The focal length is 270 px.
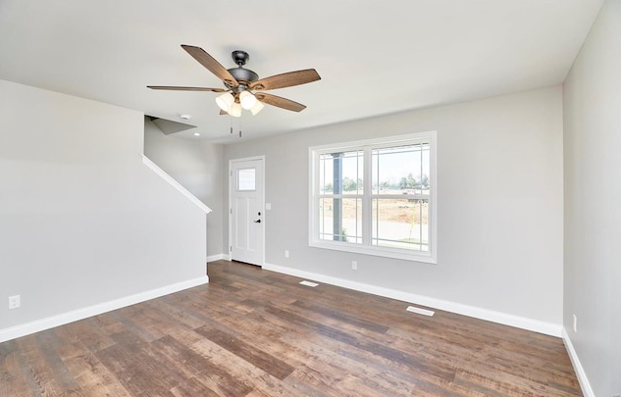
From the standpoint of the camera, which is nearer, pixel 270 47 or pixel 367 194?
pixel 270 47

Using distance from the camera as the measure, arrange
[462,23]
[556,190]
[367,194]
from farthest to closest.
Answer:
[367,194] → [556,190] → [462,23]

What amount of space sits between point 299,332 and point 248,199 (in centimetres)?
311

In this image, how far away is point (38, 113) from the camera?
2.70 meters

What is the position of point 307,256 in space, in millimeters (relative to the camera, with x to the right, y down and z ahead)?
(-46, 938, 4422)

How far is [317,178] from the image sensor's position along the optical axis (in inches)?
174

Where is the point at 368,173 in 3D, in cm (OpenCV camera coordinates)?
(82, -36, 386)

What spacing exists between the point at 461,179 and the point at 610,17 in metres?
1.83

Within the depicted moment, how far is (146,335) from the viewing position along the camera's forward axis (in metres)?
2.62

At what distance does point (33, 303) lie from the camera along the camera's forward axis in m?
2.65

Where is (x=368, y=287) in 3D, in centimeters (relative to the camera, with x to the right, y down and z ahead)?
(80, 124, 378)

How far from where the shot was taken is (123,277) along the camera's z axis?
3.28m

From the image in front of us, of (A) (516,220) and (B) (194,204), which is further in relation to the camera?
(B) (194,204)

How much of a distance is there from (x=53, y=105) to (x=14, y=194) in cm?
96

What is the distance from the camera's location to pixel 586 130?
187 cm

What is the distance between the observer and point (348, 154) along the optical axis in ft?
13.5

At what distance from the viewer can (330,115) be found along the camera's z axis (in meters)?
3.58

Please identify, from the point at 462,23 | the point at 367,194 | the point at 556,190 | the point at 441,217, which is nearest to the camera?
the point at 462,23

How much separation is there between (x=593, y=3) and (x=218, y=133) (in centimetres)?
450

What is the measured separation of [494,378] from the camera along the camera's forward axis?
2.02 m

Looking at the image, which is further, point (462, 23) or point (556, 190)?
point (556, 190)

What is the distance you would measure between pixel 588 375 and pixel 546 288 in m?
1.00

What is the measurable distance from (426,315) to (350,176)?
206 centimetres
